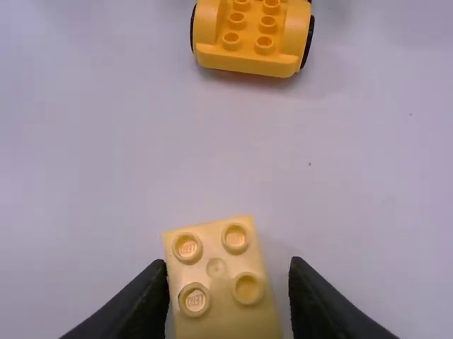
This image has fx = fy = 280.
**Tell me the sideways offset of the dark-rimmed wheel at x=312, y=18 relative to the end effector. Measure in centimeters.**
4 cm to the right

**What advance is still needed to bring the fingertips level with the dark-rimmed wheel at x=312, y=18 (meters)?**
0.08 m

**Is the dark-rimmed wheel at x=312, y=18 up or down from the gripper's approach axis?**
up

